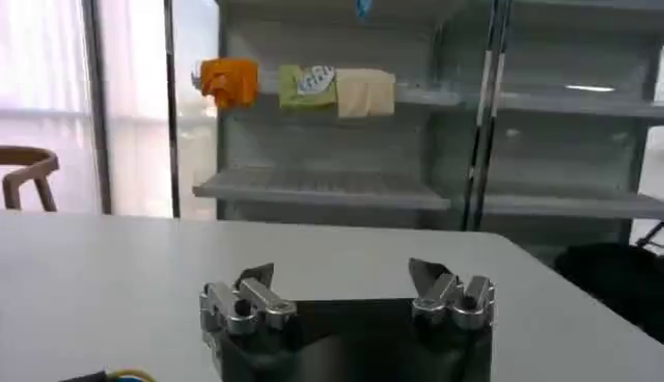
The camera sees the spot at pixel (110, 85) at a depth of 1708mm.
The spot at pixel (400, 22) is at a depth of 1433mm.
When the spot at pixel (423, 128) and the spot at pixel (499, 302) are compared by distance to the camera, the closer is the spot at pixel (499, 302).
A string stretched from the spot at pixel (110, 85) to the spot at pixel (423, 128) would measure 1553mm.
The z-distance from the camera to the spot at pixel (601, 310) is 412mm.
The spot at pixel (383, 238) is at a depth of 618mm.
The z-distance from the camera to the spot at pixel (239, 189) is 1189mm.
